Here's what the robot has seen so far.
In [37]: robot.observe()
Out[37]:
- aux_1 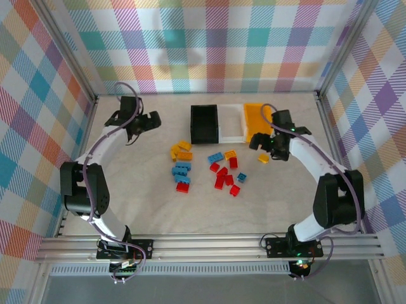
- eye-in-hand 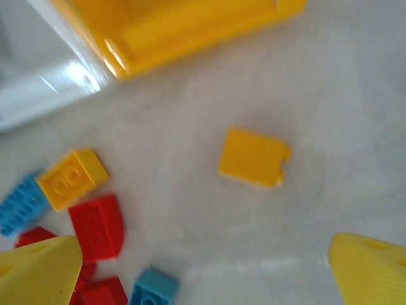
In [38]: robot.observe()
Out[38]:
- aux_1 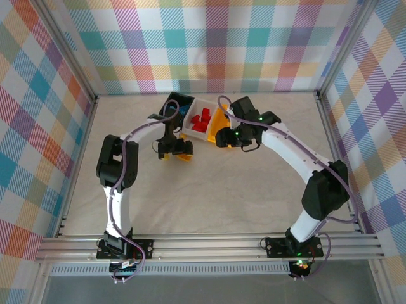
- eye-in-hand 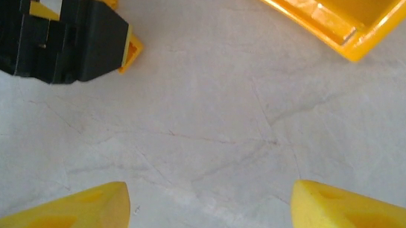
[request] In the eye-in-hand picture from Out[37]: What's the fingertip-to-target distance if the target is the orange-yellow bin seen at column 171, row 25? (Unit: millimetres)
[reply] roughly 120 mm
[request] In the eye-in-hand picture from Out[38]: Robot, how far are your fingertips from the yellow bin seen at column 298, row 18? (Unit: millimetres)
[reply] roughly 156 mm
